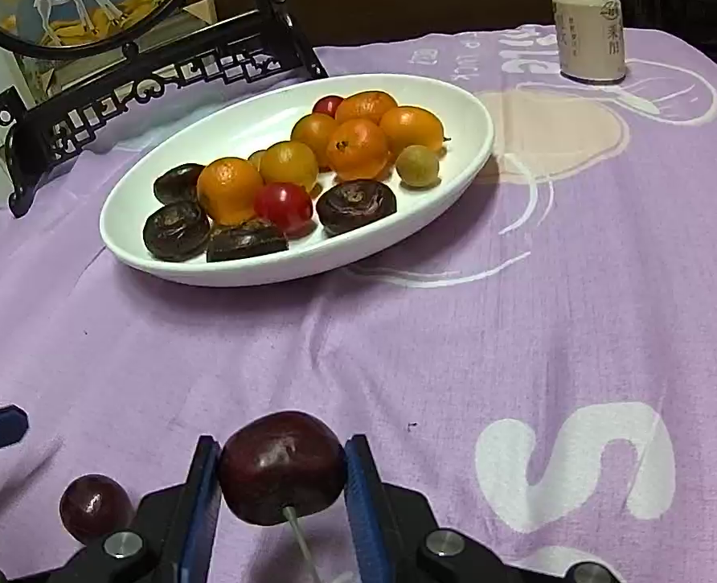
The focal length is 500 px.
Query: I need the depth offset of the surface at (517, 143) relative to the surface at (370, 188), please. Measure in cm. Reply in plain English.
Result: The difference in camera distance, the surface at (517, 143) minus the surface at (370, 188), is 6.0 cm.
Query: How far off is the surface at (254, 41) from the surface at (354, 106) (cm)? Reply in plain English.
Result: The vector from the surface at (354, 106) to the surface at (254, 41) has a length of 27.0 cm.
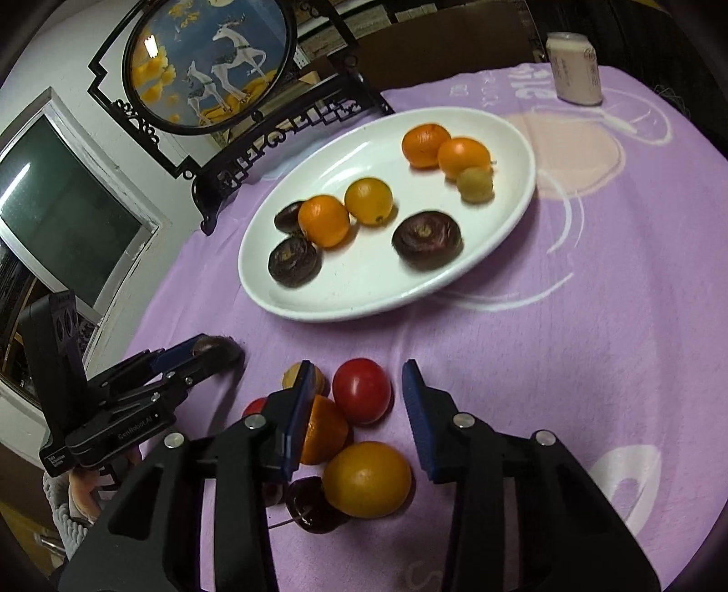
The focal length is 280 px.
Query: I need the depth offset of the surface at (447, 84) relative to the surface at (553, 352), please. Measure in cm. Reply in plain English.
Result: The difference in camera distance, the surface at (447, 84) minus the surface at (553, 352), is 25.0 cm.
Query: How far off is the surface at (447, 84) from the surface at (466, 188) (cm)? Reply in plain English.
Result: The vector from the surface at (466, 188) to the surface at (447, 84) has a length of 35.5 cm.
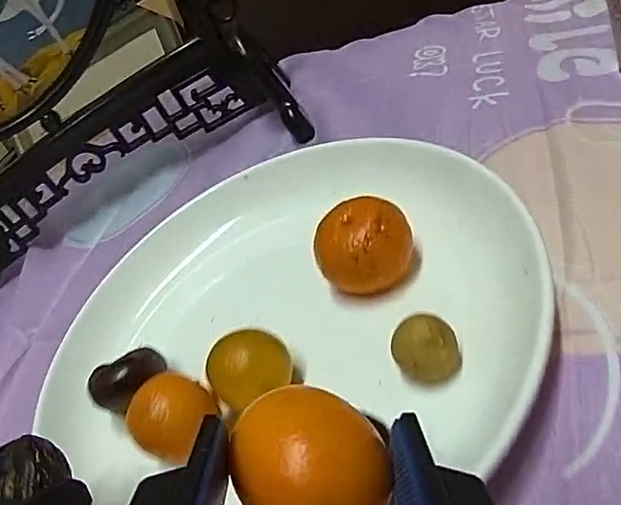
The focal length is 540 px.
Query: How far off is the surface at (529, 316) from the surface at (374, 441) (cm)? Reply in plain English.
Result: The vector from the surface at (374, 441) to the surface at (529, 316) has a length of 9.3 cm.
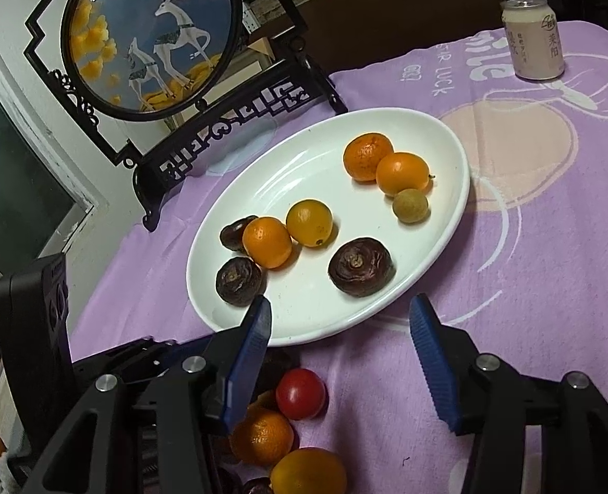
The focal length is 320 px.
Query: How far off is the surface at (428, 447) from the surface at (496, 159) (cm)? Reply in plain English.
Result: The vector from the surface at (496, 159) to the surface at (428, 447) has a length of 21.3 cm.
